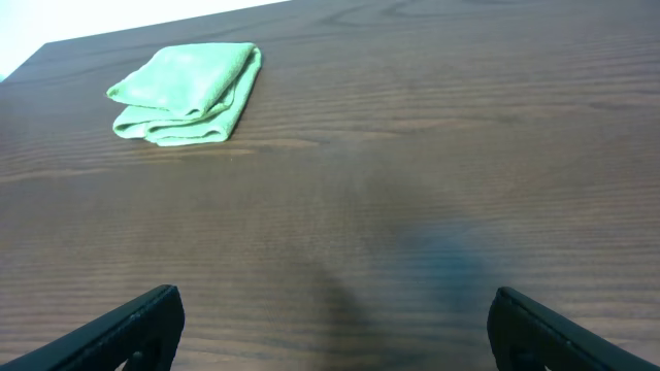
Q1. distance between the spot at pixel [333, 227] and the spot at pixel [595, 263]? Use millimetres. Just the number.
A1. 169

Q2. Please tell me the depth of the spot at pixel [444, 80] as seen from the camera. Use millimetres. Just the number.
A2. 340

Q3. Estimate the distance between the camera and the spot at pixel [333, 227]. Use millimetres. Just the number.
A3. 251

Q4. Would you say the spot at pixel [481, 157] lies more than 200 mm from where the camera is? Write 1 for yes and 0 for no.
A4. 1

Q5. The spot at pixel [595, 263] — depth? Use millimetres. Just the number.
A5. 204

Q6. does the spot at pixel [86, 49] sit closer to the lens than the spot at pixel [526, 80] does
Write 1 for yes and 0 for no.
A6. 0

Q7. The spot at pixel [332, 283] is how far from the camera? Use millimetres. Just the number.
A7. 224

